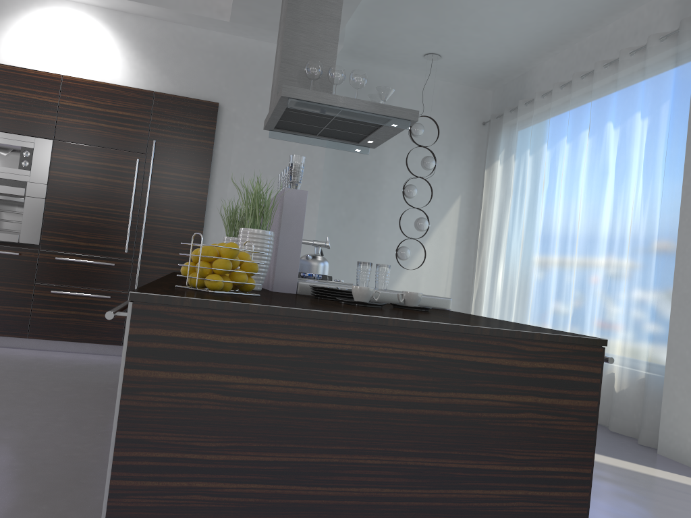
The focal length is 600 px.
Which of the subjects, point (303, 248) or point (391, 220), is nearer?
point (303, 248)

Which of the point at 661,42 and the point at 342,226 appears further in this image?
the point at 342,226

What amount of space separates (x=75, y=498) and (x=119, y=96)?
4.21 m

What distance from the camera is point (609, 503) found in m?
2.92

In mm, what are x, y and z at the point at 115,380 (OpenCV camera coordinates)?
(-1721, 907, 4483)

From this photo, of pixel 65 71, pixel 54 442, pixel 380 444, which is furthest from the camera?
pixel 65 71

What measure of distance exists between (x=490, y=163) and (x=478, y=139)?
47 cm

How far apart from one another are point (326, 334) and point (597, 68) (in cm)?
482

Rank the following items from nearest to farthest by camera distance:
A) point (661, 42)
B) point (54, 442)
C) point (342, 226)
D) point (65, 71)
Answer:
point (54, 442) → point (661, 42) → point (65, 71) → point (342, 226)

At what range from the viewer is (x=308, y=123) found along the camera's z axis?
436 centimetres

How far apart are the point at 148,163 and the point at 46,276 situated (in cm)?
136

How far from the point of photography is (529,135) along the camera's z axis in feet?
21.1

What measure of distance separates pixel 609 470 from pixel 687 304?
4.20 feet

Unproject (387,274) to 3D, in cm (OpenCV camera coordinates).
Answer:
(20, 7, 279)

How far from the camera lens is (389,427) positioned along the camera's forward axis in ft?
4.99

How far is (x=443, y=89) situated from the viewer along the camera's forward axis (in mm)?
7339

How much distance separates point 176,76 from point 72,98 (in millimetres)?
955

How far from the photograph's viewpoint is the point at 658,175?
454 cm

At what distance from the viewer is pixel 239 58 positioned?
19.3ft

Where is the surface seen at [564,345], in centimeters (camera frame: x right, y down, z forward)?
(60, 24, 165)

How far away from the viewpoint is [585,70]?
5.67 meters

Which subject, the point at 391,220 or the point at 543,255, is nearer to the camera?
the point at 543,255

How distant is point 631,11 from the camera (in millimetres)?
5118
